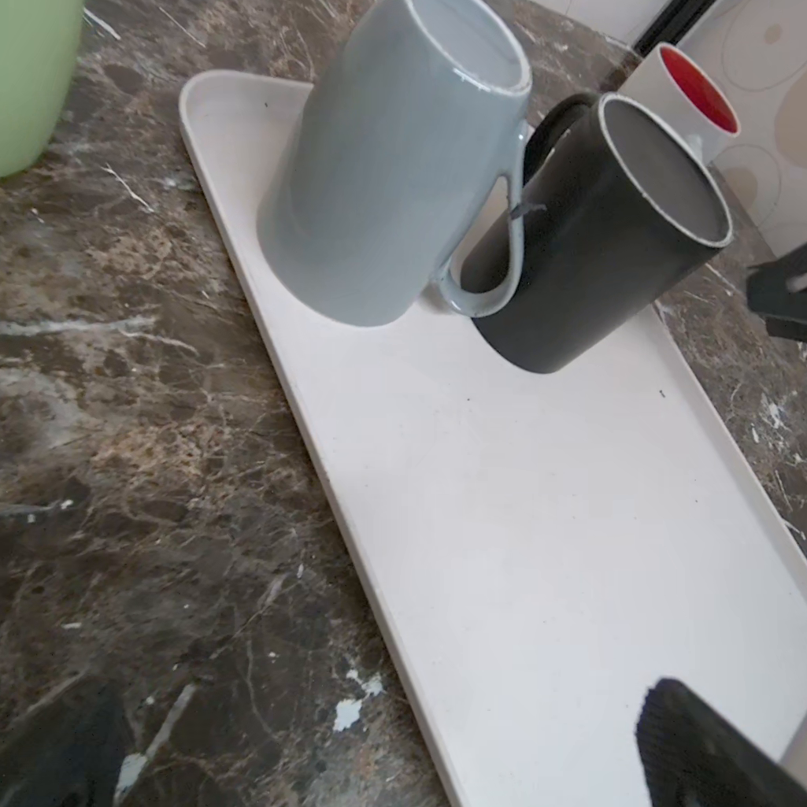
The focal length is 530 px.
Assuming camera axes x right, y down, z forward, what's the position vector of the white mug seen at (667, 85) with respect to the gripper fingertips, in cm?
(19.5, -25.8, 26.2)

